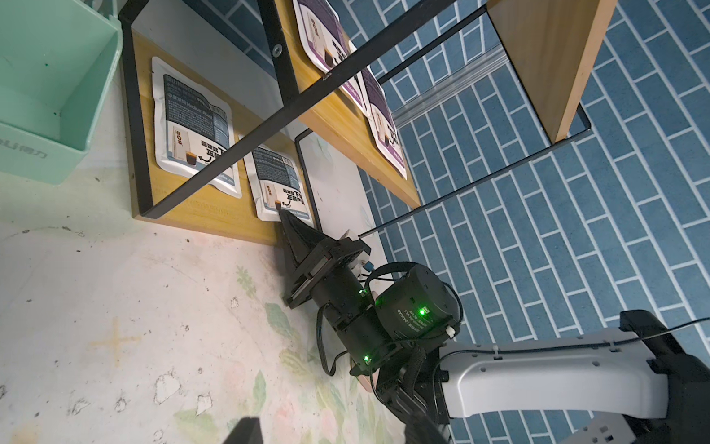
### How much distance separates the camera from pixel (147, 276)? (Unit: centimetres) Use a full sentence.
The camera is separated from pixel (147, 276) by 22.8 centimetres.

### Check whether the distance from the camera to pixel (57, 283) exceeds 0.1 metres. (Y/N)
Y

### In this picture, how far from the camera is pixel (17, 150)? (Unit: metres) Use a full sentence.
The range from the camera to pixel (17, 150) is 0.166 metres.

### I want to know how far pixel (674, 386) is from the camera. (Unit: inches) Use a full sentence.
From where the picture was taken, pixel (674, 386) is about 10.1 inches away.

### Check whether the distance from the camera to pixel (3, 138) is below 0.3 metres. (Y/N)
Y

